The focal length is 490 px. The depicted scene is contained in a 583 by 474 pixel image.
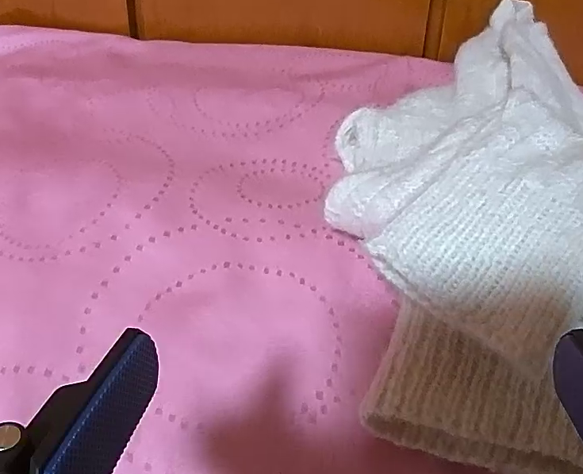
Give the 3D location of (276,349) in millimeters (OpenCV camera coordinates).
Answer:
(-8, 52, 223)

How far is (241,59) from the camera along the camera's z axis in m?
0.495

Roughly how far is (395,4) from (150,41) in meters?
0.294

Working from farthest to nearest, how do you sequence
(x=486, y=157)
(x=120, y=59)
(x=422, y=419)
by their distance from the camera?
(x=120, y=59), (x=486, y=157), (x=422, y=419)

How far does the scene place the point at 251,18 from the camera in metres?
0.546

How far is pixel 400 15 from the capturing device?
520 millimetres

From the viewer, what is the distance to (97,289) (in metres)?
0.251

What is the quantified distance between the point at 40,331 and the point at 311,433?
14.6 cm

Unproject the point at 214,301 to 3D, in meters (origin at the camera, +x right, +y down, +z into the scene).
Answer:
(-0.039, 0.033, 0.246)

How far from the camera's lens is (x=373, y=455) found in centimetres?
18.2

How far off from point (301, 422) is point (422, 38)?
0.488 m

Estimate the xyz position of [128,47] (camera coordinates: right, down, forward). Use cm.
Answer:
(-19.7, -21.6, 52.2)

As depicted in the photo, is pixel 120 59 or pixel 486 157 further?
pixel 120 59

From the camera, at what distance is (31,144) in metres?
0.359

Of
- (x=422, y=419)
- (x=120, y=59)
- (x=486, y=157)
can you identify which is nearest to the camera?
(x=422, y=419)

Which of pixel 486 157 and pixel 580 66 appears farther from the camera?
pixel 580 66

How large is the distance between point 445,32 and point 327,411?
0.489 m

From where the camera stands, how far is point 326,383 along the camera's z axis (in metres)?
0.208

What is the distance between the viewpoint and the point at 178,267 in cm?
26.3

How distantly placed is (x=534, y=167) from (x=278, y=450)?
0.170m

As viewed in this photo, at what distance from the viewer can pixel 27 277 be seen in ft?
0.837

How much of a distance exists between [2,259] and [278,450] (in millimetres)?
201
